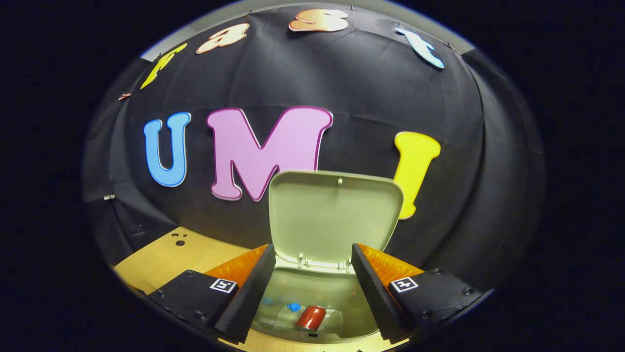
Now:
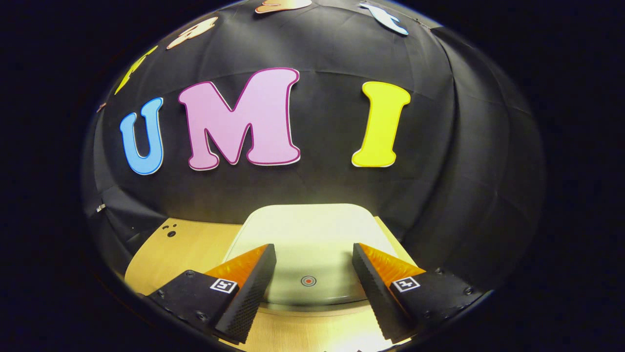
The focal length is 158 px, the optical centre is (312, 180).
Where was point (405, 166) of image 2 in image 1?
[421, 217]
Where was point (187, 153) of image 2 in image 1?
[211, 177]
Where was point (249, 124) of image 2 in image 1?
[276, 166]
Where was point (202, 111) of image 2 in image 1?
[230, 141]
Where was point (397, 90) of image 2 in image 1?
[429, 142]
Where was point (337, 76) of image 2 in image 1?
[371, 124]
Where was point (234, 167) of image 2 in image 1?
[255, 203]
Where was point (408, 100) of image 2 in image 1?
[437, 153]
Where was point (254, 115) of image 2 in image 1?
[282, 157]
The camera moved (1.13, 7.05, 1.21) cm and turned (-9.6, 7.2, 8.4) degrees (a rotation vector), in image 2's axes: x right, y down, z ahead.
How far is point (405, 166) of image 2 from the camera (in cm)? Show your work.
In image 1: (421, 217)
Lens distortion: too large to triangulate
Estimated depth ≈ 48.5 cm
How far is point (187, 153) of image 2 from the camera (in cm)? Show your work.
In image 1: (211, 177)
Lens distortion: too large to triangulate
Estimated depth ≈ 36.5 cm
